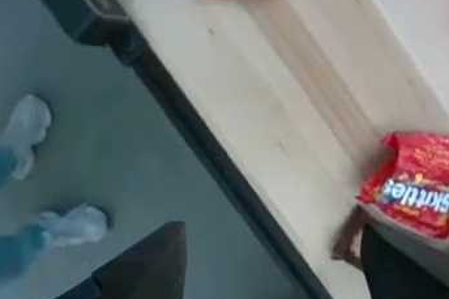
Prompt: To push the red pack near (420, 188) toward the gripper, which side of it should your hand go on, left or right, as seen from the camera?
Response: right

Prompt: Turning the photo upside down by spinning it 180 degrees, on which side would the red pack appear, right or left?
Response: left

